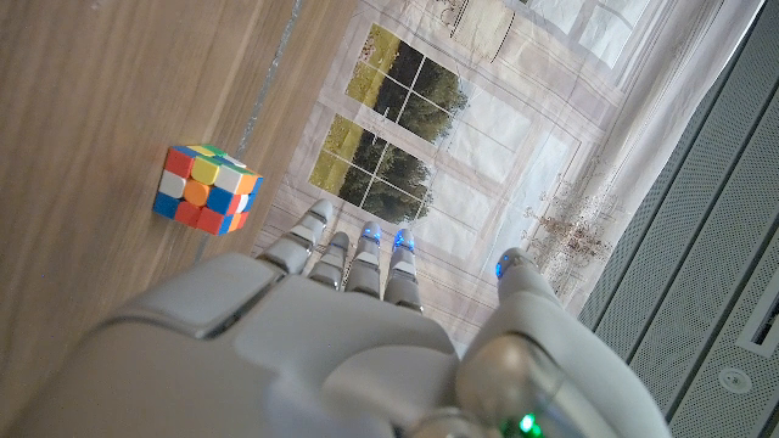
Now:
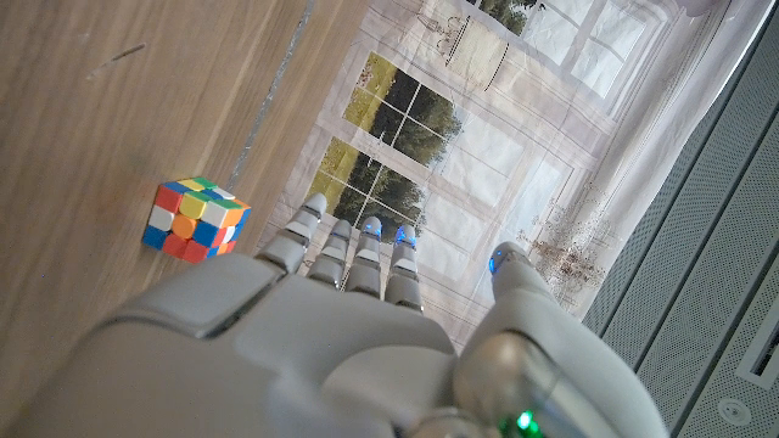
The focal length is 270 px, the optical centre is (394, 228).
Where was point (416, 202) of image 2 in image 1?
[423, 180]
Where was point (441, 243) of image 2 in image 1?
[448, 222]
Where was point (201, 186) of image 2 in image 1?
[211, 152]
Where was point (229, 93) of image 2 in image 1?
[236, 51]
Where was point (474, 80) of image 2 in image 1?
[480, 52]
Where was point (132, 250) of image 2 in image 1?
[142, 218]
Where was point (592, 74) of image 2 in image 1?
[600, 43]
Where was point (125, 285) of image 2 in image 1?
[137, 257]
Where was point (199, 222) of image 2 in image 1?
[212, 187]
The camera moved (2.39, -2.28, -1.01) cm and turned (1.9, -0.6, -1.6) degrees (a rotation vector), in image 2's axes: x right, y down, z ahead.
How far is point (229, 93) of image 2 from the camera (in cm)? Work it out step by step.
Same point in image 1: (236, 51)
Lens distortion: small, but non-square pixels can throw off triangulation
Depth ≈ 26.3 cm
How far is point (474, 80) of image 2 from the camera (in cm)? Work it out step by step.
Same point in image 1: (480, 52)
Lens distortion: small, but non-square pixels can throw off triangulation
Depth ≈ 62.5 cm
